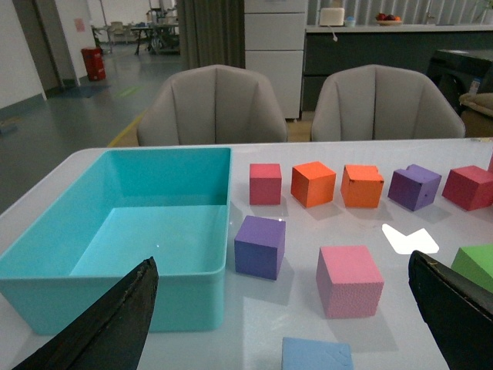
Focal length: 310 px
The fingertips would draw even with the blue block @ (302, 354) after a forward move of 8.2 cm.
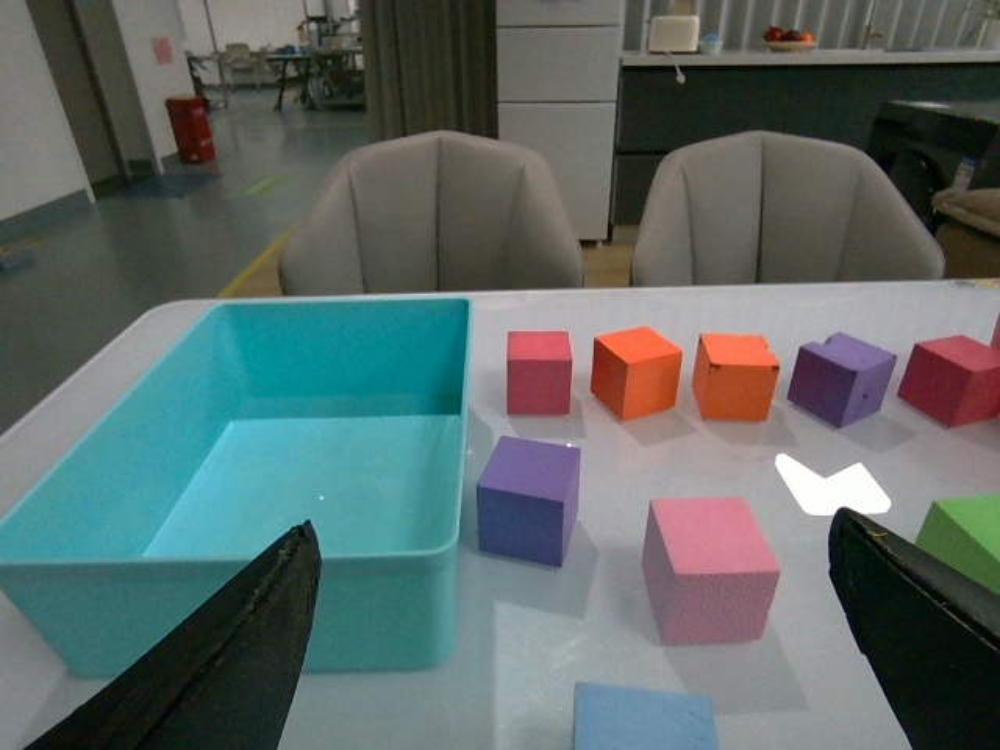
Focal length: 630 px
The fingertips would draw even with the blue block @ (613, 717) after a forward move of 8.1 cm.
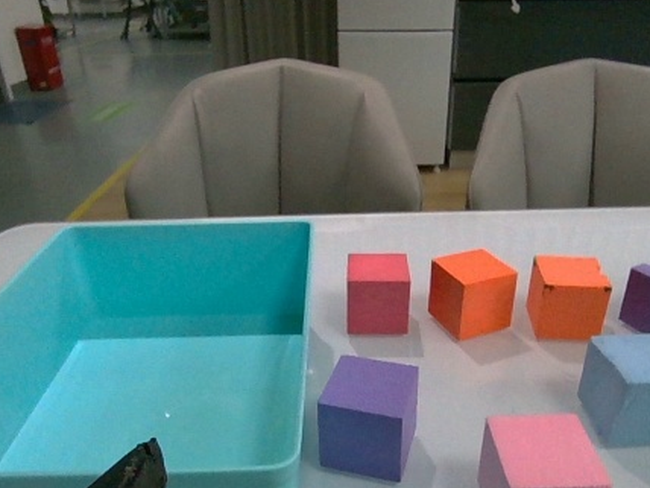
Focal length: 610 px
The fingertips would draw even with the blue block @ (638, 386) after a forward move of 25.6 cm.
